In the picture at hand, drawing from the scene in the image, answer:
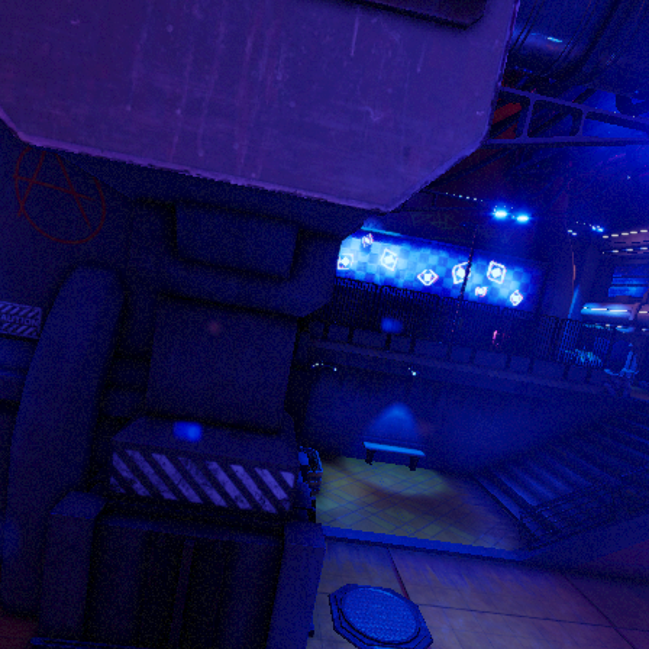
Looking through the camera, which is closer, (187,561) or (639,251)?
(187,561)

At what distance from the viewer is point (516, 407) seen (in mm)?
19112

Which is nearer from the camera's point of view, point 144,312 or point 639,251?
point 144,312

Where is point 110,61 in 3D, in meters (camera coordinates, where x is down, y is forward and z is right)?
(-2.09, 3.91, -1.73)

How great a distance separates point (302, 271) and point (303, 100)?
3.02 meters

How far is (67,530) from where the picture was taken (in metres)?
6.17

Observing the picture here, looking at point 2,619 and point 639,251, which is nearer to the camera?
point 2,619

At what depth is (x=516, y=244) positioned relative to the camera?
2600 cm

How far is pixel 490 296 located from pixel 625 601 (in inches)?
635

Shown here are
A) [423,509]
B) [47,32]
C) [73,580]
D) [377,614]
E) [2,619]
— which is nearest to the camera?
[47,32]

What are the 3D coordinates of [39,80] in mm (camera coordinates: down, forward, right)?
(-1940, 3854, -2300)

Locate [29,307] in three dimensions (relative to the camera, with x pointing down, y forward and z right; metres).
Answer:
(-0.29, 8.71, -5.65)

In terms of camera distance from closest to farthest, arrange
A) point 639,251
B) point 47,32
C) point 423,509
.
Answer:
point 47,32 → point 423,509 → point 639,251

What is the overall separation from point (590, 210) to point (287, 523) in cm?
3288

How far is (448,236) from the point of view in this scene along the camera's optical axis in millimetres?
25555

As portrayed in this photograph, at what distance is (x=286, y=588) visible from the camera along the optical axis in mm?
6595

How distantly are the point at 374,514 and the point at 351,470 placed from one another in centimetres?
347

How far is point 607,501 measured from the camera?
14.8 metres

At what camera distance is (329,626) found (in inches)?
340

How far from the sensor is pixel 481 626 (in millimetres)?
9554

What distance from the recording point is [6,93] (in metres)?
3.83

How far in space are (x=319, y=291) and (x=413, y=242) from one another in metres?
18.6

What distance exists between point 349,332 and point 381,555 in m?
8.70
